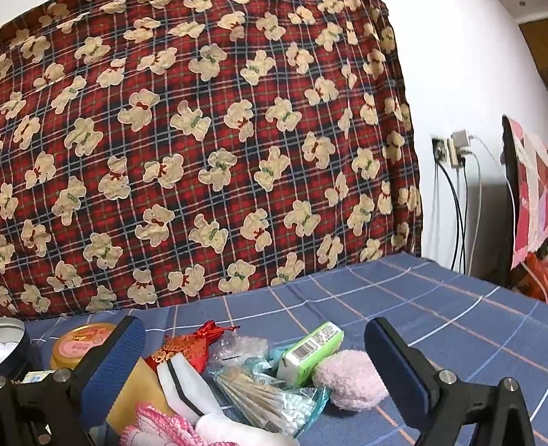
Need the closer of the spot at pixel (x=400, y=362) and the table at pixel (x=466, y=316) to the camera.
Closer: the spot at pixel (x=400, y=362)

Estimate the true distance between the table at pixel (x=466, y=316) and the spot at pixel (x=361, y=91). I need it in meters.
That's roughly 0.519 m.

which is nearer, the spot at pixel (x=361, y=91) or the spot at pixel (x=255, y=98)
The spot at pixel (x=255, y=98) is nearer.

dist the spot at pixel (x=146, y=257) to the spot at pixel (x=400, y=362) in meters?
I get 0.451 m.

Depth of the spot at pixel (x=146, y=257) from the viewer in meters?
It's 0.432 m away.

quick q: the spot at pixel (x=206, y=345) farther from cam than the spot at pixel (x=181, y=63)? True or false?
False.

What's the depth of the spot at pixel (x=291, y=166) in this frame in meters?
Close to 0.512 m.

